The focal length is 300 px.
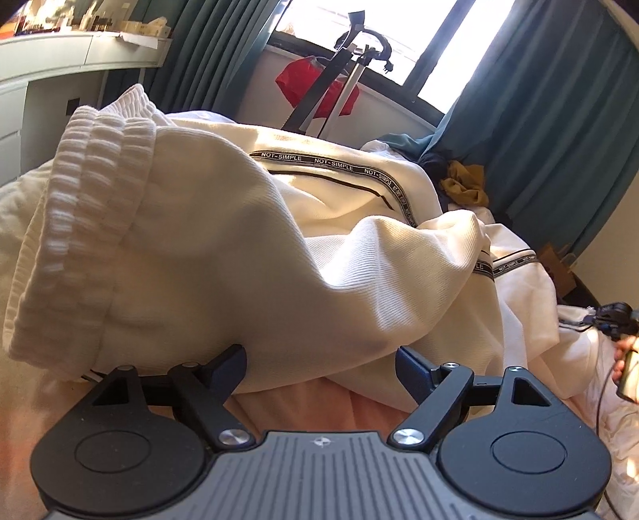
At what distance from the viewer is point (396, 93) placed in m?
1.325

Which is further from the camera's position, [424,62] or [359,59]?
[424,62]

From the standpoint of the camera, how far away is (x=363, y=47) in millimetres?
889

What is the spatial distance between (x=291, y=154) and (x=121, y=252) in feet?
0.774

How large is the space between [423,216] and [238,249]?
299 millimetres

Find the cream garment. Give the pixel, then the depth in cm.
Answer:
(224, 256), 11.8 cm

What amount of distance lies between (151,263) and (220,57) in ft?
5.100

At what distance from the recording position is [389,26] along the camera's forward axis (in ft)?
3.809

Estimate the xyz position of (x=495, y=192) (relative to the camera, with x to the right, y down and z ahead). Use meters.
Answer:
(0.952, -0.478, 1.420)

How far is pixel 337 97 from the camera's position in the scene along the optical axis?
3.408 ft

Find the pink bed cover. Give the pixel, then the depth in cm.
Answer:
(304, 404), 17.4 cm

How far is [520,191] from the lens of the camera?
4.609ft

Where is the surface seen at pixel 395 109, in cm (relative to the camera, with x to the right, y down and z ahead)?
(35.9, -84.5, 129.9)

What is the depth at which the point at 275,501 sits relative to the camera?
0.042 m

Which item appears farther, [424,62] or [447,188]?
[424,62]

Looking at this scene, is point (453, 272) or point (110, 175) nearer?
point (110, 175)

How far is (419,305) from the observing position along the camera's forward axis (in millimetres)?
188

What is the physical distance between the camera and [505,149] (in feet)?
4.123

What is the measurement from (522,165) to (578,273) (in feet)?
3.066
